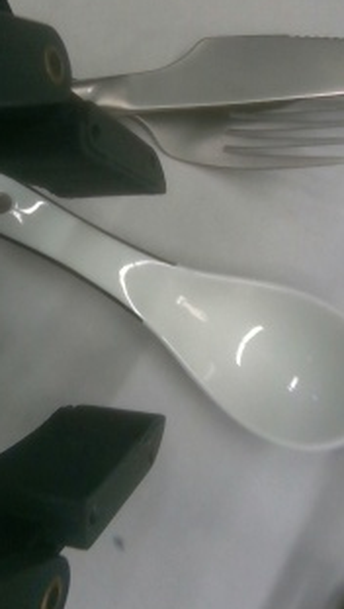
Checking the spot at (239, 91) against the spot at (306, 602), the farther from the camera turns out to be the spot at (306, 602).
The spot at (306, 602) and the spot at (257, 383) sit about 0.07m from each other.
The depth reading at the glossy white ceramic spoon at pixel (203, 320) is 0.13m.
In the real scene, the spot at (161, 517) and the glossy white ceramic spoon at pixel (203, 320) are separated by 0.06m, point to point.
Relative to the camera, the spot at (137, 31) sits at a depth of 0.13m.
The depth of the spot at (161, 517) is 0.13m.
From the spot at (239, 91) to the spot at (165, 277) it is 0.06m.
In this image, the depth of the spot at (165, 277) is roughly 0.13m.
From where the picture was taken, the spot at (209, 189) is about 0.13m away.
